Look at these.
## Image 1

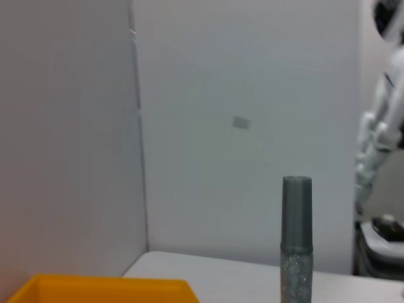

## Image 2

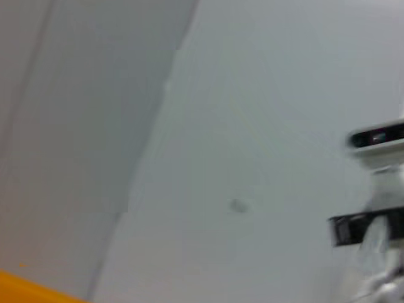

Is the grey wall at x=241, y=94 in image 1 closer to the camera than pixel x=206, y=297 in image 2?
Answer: yes
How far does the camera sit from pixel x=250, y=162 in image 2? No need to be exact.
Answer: 35 inches
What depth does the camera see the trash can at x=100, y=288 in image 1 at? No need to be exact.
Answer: 18 inches
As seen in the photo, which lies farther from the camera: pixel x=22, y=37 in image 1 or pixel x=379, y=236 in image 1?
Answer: pixel x=379, y=236 in image 1
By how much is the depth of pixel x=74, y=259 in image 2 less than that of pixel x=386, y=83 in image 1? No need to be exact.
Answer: 38 inches
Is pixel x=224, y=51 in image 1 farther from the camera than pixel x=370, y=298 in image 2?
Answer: no
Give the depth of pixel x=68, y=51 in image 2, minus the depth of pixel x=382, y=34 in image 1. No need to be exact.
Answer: -46 inches
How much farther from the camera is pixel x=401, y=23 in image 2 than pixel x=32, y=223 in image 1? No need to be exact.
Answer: 16 inches
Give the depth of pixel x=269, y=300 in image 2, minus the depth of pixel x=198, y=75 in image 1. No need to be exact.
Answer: 7 inches
